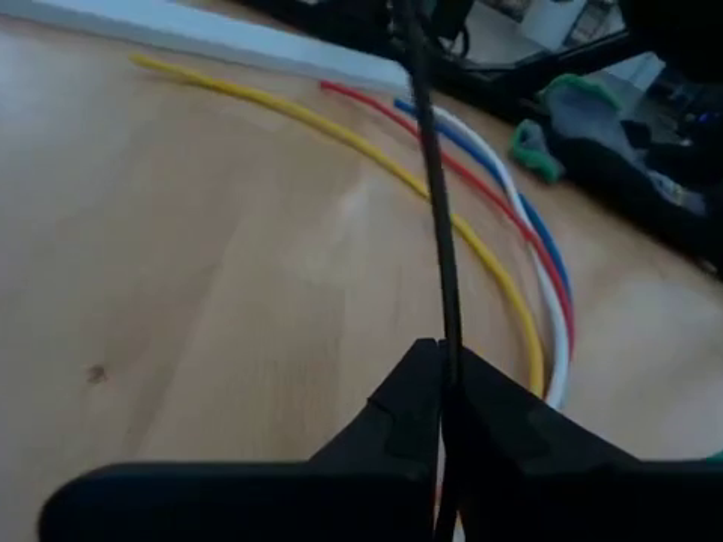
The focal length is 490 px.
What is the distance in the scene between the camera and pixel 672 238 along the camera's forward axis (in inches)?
13.69

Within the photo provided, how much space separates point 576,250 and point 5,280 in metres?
0.264

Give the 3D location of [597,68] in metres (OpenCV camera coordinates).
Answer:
(0.194, -0.167, 0.387)

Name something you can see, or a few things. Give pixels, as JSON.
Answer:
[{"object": "thin black plastic ziptie", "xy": [434, 176]}]

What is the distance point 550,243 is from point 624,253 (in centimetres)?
7.8

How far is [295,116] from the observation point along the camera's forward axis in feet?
0.877

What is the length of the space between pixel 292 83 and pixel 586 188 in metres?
0.232

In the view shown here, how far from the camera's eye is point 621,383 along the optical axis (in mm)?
198

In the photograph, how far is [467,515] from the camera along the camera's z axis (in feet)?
0.256

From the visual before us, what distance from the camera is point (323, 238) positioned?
0.641 ft

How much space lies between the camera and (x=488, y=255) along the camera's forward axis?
23.0cm

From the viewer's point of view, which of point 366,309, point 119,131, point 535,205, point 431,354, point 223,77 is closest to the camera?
point 431,354

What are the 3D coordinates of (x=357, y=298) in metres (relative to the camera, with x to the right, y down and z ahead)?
(-0.001, 0.010, 0.176)

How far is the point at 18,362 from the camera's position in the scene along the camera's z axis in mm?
116

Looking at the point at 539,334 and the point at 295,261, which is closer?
the point at 295,261

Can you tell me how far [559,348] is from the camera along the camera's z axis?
191mm

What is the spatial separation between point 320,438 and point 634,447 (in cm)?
12.1

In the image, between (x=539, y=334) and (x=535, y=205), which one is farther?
(x=535, y=205)
